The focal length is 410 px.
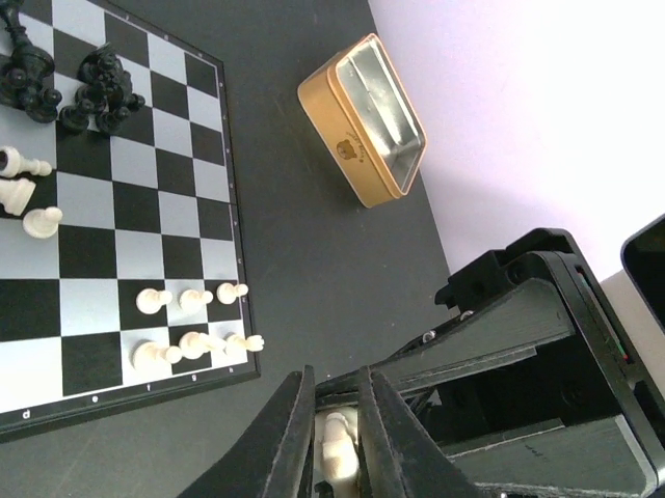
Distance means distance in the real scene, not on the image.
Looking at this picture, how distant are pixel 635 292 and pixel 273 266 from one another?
29.2 cm

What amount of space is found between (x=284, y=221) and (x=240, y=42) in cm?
19.2

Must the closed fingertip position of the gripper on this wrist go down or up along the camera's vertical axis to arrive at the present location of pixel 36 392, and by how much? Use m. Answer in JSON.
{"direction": "down", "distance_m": 0.038}

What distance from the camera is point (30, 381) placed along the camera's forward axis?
201mm

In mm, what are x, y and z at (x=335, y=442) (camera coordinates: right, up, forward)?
(0, -39, 82)

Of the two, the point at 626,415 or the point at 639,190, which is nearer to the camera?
the point at 626,415

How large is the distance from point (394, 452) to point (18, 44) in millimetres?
287

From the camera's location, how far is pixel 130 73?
28.6 centimetres

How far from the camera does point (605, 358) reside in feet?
0.387

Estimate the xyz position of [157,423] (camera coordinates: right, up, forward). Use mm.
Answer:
(-115, -112, 262)

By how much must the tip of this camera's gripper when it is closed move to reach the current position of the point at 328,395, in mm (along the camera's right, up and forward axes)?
(-2, -2, 3)

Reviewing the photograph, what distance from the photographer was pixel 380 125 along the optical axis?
2.079 feet

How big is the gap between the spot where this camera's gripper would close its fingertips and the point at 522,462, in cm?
4.9

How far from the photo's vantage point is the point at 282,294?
0.381 metres

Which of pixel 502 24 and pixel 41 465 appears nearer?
pixel 41 465

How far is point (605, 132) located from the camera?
0.628 m

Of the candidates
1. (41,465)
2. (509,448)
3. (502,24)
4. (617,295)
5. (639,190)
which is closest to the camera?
(509,448)

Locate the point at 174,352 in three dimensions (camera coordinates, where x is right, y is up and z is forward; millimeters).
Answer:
(-92, -58, 233)

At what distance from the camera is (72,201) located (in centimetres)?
23.5

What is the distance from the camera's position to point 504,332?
114mm

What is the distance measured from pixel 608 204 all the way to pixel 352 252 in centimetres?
44.3

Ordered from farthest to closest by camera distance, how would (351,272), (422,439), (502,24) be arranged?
1. (502,24)
2. (351,272)
3. (422,439)

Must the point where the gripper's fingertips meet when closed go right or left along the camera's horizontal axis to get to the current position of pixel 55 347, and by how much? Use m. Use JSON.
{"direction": "left", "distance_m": 0.148}

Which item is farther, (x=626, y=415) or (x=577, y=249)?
(x=577, y=249)

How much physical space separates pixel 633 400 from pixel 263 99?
403 mm

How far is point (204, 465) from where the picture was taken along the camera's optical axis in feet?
0.921

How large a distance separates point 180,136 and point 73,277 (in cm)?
13.5
